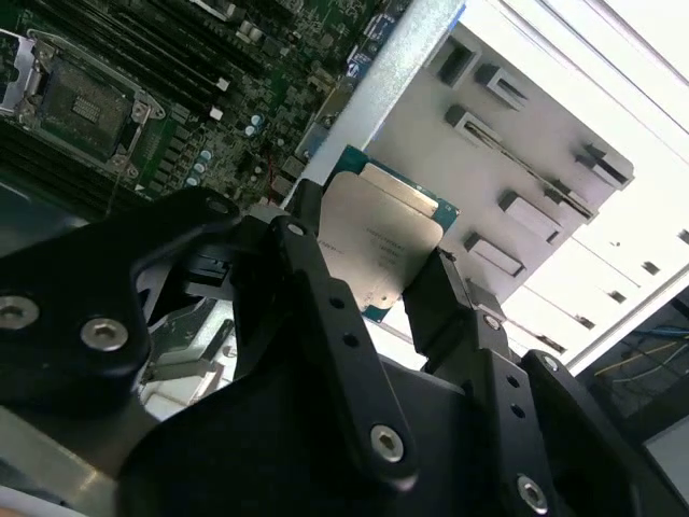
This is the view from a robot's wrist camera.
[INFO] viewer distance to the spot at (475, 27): 0.308m.
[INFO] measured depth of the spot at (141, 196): 0.356m.
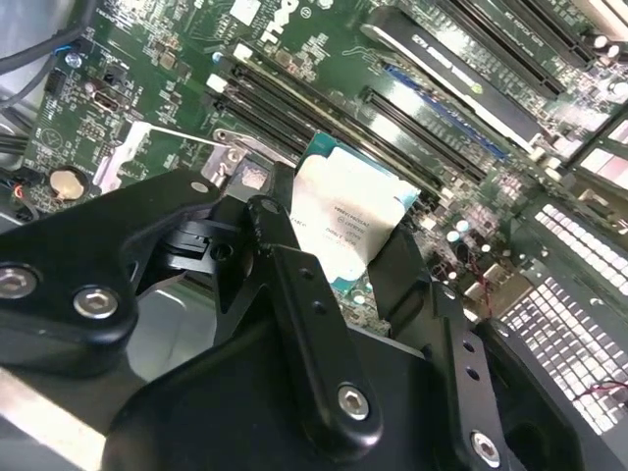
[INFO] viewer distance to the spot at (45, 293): 0.058m.
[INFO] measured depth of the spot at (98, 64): 0.215m.
